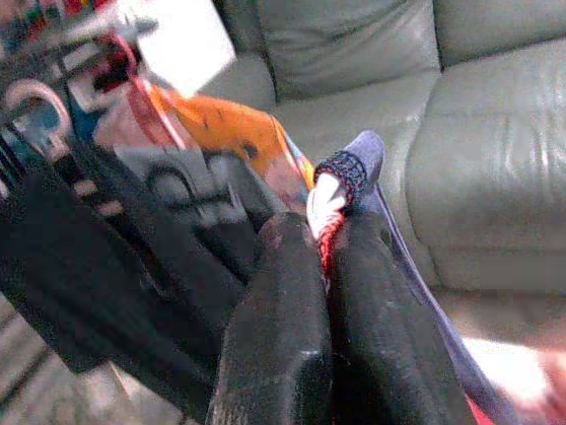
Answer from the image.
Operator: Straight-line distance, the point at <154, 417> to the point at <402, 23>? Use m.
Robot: 1.223 meters
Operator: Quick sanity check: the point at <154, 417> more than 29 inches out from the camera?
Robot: Yes
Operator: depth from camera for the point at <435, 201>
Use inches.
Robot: 28.1 inches
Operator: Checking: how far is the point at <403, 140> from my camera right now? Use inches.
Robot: 31.8 inches
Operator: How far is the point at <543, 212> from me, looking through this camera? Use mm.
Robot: 635 millimeters
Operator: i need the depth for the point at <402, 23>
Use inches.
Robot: 42.3 inches
